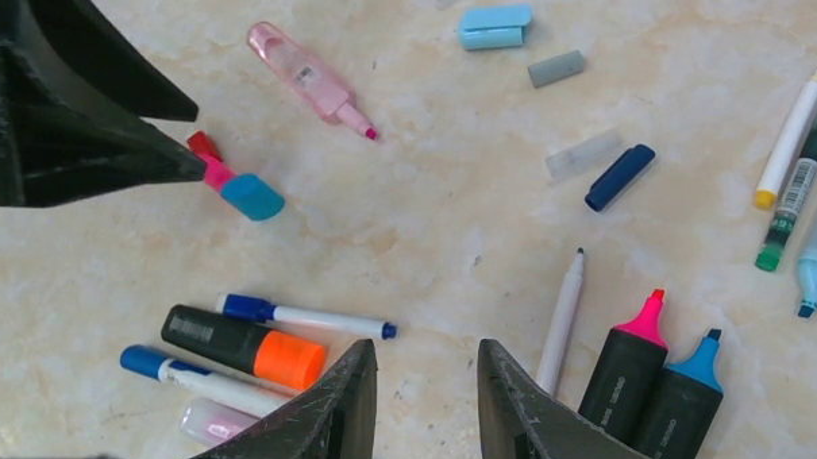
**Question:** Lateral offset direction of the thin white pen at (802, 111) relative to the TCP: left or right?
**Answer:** Right.

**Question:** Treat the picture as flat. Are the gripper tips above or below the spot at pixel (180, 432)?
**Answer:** Above.

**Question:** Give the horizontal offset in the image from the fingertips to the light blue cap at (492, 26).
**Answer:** Right 34 millimetres.

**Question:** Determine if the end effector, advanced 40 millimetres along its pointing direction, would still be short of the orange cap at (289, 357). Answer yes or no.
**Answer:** Yes.

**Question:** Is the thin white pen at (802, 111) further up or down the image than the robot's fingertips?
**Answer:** Up.

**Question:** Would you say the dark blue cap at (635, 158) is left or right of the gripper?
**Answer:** Right.

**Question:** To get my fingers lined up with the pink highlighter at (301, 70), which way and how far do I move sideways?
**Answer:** Left 87 millimetres.

